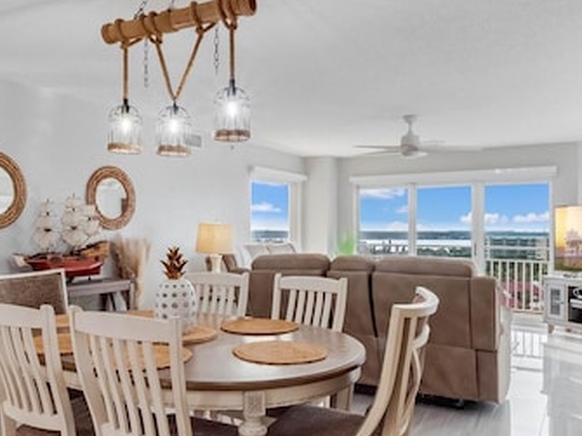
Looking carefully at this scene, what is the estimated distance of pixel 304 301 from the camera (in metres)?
3.48

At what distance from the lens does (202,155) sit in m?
6.43

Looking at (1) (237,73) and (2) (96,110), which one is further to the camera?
(2) (96,110)

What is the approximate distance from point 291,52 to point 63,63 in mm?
1556

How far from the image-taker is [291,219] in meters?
8.87

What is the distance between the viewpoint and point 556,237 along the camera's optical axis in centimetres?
691

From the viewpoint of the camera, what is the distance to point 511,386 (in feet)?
14.8

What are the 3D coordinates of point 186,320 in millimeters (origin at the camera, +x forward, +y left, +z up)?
(2503, 468, -455)

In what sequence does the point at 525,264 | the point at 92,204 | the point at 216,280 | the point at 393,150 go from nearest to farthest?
the point at 216,280 < the point at 92,204 < the point at 393,150 < the point at 525,264

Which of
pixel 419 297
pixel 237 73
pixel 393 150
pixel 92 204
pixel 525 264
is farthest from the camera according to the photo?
pixel 525 264

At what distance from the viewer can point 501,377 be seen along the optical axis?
152 inches

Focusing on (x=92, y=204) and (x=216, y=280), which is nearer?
(x=216, y=280)

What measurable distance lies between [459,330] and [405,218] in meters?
5.17

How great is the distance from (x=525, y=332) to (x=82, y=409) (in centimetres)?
583

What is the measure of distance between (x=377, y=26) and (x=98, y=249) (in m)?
2.73

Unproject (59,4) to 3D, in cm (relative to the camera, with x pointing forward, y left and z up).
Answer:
(281, 117, 108)

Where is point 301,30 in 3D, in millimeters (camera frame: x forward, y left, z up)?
(3308, -50, 1077)

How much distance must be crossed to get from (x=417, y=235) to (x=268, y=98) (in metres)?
4.57

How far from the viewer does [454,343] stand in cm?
384

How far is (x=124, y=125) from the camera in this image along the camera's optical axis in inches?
103

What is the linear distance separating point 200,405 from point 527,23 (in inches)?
107

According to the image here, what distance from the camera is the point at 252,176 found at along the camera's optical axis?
7419 millimetres

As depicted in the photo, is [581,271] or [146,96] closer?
[146,96]
